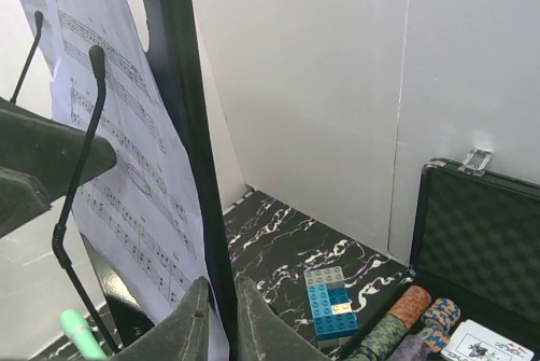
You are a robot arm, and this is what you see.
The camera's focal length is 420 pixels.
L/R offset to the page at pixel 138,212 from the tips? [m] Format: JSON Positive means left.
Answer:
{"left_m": 0.039}
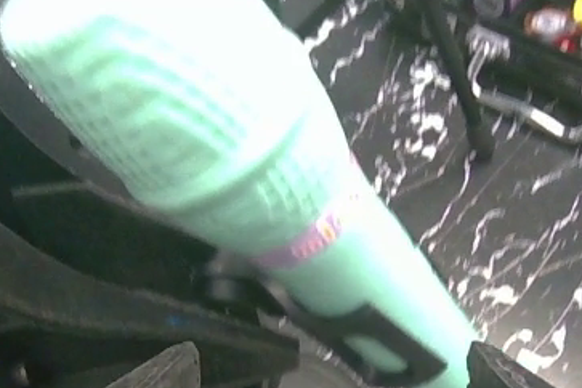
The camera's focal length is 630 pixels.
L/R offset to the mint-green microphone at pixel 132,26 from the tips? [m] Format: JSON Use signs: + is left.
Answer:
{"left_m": 0.030}
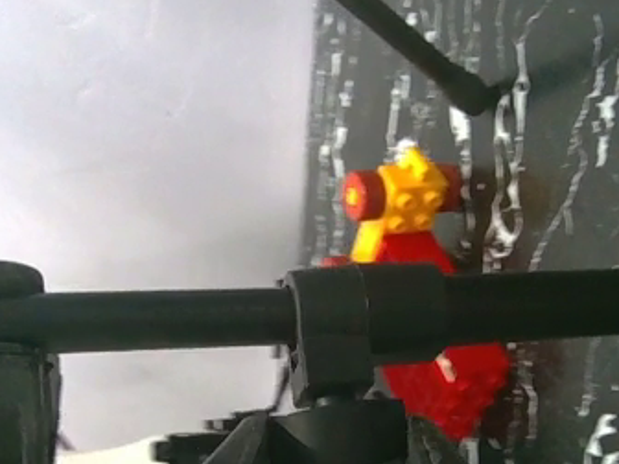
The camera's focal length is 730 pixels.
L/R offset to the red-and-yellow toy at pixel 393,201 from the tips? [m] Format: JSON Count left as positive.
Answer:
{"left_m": -0.025}
